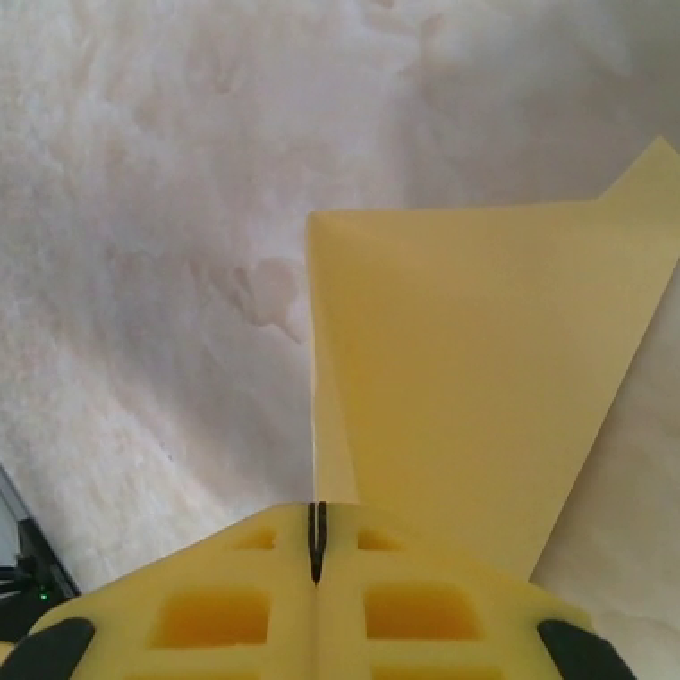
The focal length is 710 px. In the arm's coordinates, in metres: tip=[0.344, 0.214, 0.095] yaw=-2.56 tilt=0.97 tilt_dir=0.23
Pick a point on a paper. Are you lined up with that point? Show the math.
Paper: pixel (494, 358)
Where the gripper would land if lowered straight down: (650, 410)
Offset right in the image: about -0.024 m
Offset up in the image: about 0.009 m
Image right, in the arm's axes = (cos(yaw), sin(yaw)) = (cos(-2.56), sin(-2.56)) = (-0.836, -0.549)
Image up, in the arm's axes = (-sin(yaw), cos(yaw)) = (0.549, -0.836)
Move = offset right * image right + offset up * image up = -0.024 * (-0.836, -0.549) + 0.009 * (0.549, -0.836) = (0.025, 0.006) m
Goal = tip + move = (0.344, 0.214) + (0.025, 0.006) = (0.369, 0.220) m
Length of the move = sqrt(0.025^2 + 0.006^2) = 0.026 m
Lined up (within 0.02 m)? 0.026 >= 0.02, so no
